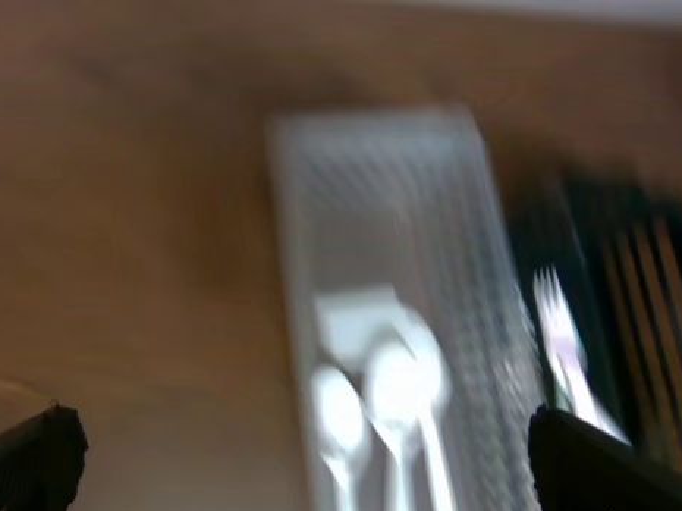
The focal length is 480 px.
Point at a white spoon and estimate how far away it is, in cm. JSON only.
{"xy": [342, 425], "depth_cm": 32.5}
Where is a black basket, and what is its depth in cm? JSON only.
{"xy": [612, 235], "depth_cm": 33.9}
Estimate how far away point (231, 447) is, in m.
0.312
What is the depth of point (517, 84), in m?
0.420
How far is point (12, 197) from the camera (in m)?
0.332
